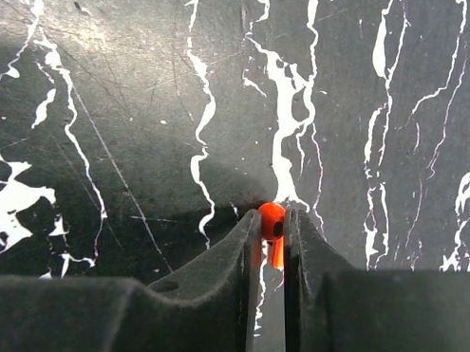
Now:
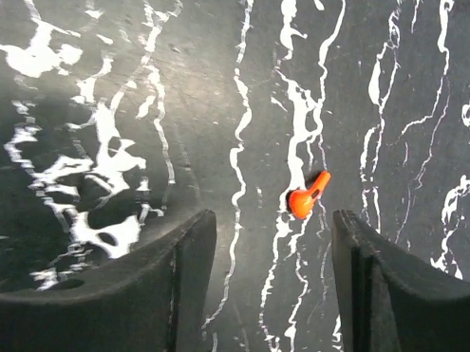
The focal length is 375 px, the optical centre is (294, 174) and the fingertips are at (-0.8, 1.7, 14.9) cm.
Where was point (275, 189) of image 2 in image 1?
[257, 205]
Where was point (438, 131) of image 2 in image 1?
[453, 105]
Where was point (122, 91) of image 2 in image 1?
[0, 85]
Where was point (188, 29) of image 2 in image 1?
out of view
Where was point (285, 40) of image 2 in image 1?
out of view
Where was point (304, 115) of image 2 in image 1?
[290, 99]
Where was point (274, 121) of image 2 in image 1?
[250, 112]
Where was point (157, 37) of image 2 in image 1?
out of view
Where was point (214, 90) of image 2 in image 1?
[156, 73]
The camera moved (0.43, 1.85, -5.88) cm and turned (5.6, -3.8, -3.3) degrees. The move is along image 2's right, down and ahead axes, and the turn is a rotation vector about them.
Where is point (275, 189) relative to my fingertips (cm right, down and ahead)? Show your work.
Same point in image 1: (257, 205)
Lens distortion: small
With the camera's turn undone = (257, 205) rotated by (-5.6, 3.8, 3.3) degrees = (279, 241)
Parallax in y = 241 − 189 = 52 px
Pixels from centre = 241 − 174 = 67 px
Depth = (focal length × move down − pixels from centre × move ahead) ÷ parallax = (375 × 1.85 − 67 × (-5.88)) ÷ 52 = (693.75 − (-393.96)) ÷ 52 = 1087.71 ÷ 52 = 20.9 cm
Right of the camera = (x − centre x) × depth ÷ focal length = (275 − 294) × 20.9 ÷ 375 = -1.1 cm
Down from the camera = (y − centre y) × depth ÷ focal length = (189 − 174) × 20.9 ÷ 375 = 0.8 cm
Offset = (right, down, depth) − fingertips = (-1.1, 0.8, 20.9) − (-0.8, 1.7, 14.9) = (-0.3, -0.9, 6.0) cm
If I closed now, would that point be between the fingertips? no
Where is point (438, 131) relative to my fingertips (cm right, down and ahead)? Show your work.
Same point in image 1: (453, 105)
Lens distortion: small
With the camera's turn undone = (453, 105) rotated by (-5.6, 3.8, 3.3) degrees = (484, 151)
Parallax in x = 484 − 438 = 46 px
Pixels from centre = 484 − 294 = 190 px
Depth = (focal length × move right − pixels from centre × move ahead) ÷ parallax = (375 × 0.43 − 190 × (-5.88)) ÷ 46 = (161.25 − (-1117.2)) ÷ 46 = 1278.45 ÷ 46 = 27.8 cm
Right of the camera = (x − centre x) × depth ÷ focal length = (438 − 294) × 27.8 ÷ 375 = 10.7 cm
Down from the camera = (y − centre y) × depth ÷ focal length = (131 − 174) × 27.8 ÷ 375 = -3.2 cm
Offset = (right, down, depth) − fingertips = (10.7, -3.2, 27.8) − (-0.8, 1.7, 14.9) = (11.5, -4.9, 12.9) cm
If I closed now, would that point be between the fingertips? no
